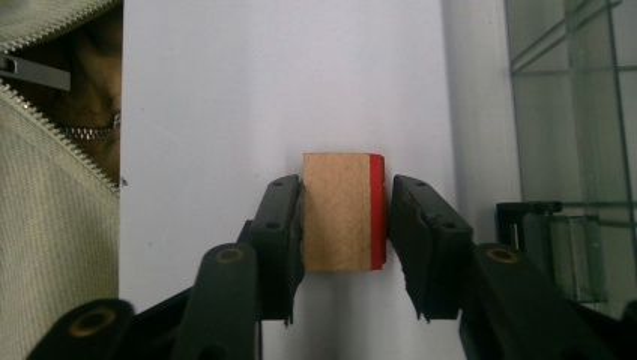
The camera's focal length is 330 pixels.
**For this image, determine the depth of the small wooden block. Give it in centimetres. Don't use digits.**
Nine centimetres.

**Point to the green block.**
Not in this picture.

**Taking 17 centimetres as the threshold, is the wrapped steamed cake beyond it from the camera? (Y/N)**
Not in the image.

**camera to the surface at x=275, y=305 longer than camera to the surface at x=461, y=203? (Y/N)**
N.

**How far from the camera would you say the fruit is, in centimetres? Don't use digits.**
Not in the image.

